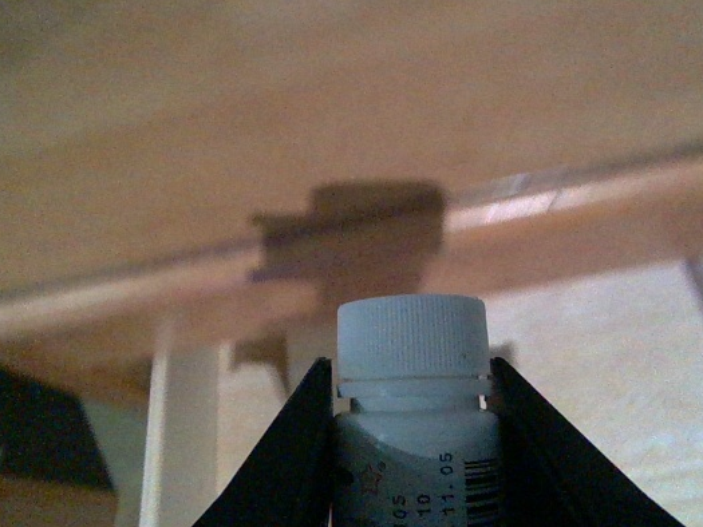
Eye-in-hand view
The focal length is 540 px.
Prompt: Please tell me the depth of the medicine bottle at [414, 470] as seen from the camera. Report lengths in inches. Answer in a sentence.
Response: Relative to the camera, the medicine bottle at [414, 470] sits at a depth of 3.0 inches.

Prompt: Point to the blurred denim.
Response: This photo doesn't show any blurred denim.

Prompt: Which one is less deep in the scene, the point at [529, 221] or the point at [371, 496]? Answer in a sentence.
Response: Between the point at [529, 221] and the point at [371, 496], the lens is nearest to the point at [371, 496].

